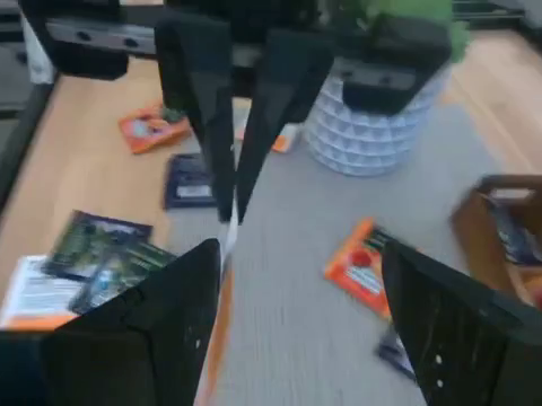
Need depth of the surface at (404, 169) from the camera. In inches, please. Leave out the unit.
15.8
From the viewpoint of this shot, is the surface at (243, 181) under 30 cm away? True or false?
true
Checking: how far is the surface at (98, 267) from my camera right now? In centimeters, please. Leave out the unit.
30.8
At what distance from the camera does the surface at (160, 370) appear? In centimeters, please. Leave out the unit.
6.1
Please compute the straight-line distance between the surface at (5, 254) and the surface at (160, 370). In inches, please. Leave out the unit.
13.5
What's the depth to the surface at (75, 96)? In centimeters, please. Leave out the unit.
46.5
